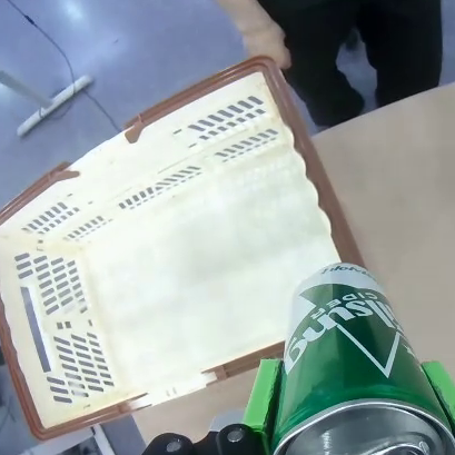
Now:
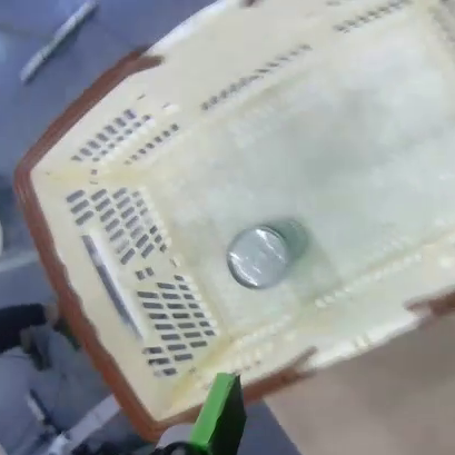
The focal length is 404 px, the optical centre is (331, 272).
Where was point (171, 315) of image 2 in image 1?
[78, 361]
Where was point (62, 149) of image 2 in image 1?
[15, 222]
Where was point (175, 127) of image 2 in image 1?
[100, 218]
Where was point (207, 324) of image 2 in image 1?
[108, 376]
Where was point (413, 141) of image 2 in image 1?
[278, 249]
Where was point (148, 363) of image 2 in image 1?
[50, 388]
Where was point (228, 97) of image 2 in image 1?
[141, 200]
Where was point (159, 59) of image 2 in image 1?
[78, 173]
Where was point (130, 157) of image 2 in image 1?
[67, 235]
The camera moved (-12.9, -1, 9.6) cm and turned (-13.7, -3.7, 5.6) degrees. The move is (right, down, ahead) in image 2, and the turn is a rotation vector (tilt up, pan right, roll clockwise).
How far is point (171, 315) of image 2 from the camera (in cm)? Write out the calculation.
Same point in image 1: (78, 361)
Lens distortion: too large to triangulate
Depth by eye ~ 38.3 cm
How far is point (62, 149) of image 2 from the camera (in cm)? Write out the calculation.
Same point in image 1: (15, 222)
Lens distortion: too large to triangulate
Depth by eye ~ 26.2 cm
